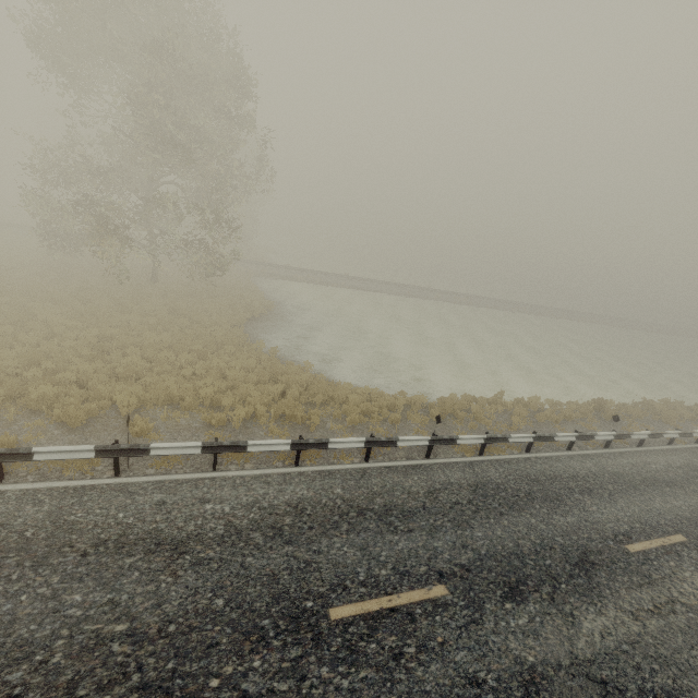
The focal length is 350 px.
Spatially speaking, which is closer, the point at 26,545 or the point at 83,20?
the point at 26,545

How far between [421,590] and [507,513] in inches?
140

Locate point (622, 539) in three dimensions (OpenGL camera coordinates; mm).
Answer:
(6654, -4635, -8500)

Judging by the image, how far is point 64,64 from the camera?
1730 cm

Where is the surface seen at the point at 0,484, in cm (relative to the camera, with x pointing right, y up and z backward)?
(-683, -266, -684)

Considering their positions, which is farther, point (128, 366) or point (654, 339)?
point (654, 339)

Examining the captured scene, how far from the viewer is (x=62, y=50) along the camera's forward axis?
16.9 metres

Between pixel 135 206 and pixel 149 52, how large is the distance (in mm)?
7271

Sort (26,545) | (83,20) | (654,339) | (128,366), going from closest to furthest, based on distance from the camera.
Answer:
(26,545), (128,366), (83,20), (654,339)

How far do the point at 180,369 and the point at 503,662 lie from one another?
12.7m

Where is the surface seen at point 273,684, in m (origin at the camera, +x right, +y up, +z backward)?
(-1.00, -4.44, -4.62)

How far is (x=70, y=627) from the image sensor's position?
478cm

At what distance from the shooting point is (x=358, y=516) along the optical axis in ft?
25.1

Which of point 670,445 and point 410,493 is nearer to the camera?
point 410,493

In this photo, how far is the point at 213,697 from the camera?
14.4ft

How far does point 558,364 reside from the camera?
2675 centimetres

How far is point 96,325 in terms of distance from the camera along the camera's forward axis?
14508mm

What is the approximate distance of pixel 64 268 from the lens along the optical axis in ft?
75.9

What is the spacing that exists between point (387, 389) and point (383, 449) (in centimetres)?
522

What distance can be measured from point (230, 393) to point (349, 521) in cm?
635

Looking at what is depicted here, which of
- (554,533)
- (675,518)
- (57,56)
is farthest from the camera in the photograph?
(57,56)

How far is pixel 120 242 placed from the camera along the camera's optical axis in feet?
60.2
